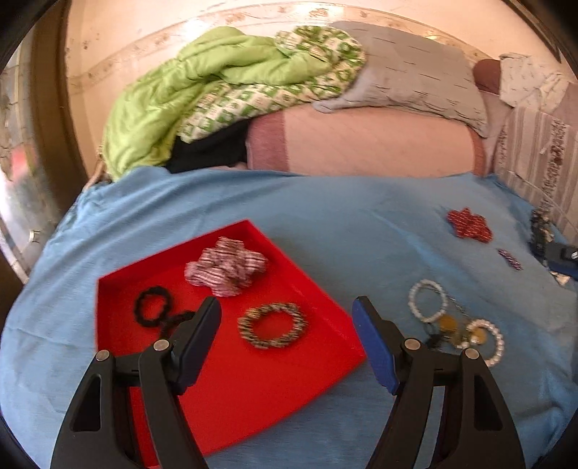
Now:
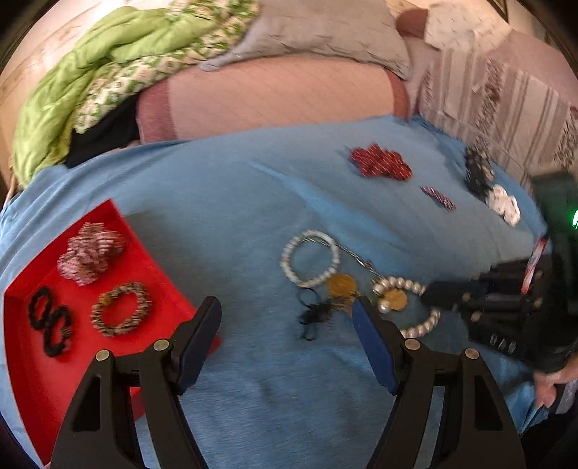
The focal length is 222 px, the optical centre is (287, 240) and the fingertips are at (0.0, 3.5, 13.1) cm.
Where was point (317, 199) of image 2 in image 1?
[428, 254]
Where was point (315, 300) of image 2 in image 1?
[433, 332]
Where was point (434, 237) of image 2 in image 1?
[506, 292]
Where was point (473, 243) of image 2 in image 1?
[531, 299]
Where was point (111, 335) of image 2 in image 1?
[265, 347]
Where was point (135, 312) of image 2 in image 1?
[293, 330]
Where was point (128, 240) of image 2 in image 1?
[271, 262]
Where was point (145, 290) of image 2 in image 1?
[301, 312]
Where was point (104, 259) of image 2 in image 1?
[249, 277]
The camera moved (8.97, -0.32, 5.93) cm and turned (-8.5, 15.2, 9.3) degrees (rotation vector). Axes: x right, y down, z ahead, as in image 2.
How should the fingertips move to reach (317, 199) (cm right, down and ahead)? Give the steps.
Same point in image 1: (428, 254)
Lens distortion: too large to triangulate
Depth ≈ 26.6 cm
Right of the camera ≈ 3.7 cm
Down from the camera ≈ -5.1 cm
From the fingertips = (right, down, depth) - fingertips = (3.7, -5.1, 26.6) - (0.0, 3.5, 13.1) = (3.7, -8.6, 13.5) cm
If I closed now, would that point be between the fingertips? no
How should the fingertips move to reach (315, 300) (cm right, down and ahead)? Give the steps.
Same point in image 1: (433, 332)
Lens distortion: too large to triangulate
Depth ≈ 17.5 cm
Right of the camera ≈ 2.3 cm
Down from the camera ≈ 4.9 cm
From the fingertips = (right, down, depth) - fingertips = (2.3, 4.9, 17.5) - (0.0, 3.5, 13.1) = (2.3, 1.4, 4.4) cm
If I closed now, would that point be between the fingertips? no
